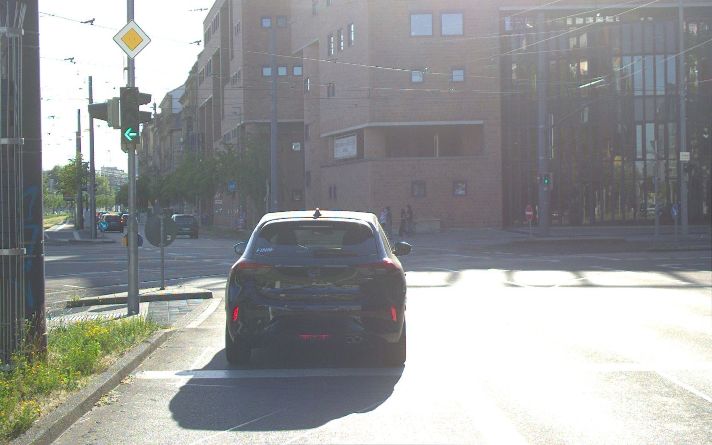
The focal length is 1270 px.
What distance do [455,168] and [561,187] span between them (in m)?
9.41

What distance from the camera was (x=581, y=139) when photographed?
239ft

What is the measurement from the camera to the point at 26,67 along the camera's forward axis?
10567 millimetres

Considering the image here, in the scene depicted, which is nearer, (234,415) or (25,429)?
(25,429)

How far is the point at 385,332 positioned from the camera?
11307 millimetres

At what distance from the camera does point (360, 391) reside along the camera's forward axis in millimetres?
10567

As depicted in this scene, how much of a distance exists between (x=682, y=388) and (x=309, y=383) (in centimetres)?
313

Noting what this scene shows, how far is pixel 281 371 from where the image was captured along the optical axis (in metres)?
11.6

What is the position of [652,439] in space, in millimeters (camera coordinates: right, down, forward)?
(1963, 1446, 8353)

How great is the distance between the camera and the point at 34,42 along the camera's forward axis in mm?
10901

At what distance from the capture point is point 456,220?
74630mm

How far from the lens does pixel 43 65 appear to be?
36.0 feet

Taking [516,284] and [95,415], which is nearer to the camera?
[95,415]

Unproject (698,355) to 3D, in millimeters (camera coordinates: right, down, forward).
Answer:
(3550, 1403, 13081)

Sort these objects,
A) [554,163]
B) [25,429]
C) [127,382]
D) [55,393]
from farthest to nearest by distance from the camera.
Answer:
[554,163] > [127,382] > [55,393] > [25,429]

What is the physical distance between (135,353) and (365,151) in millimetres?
66897

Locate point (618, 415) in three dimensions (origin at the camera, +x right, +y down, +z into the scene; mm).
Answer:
(1935, 1436, 9277)

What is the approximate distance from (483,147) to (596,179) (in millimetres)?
7470

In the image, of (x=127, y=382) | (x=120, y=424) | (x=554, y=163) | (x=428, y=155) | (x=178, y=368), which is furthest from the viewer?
(x=428, y=155)

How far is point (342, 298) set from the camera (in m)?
11.3

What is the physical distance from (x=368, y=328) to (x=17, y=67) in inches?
146

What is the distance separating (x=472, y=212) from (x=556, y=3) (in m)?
13.1

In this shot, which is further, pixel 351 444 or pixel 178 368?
pixel 178 368
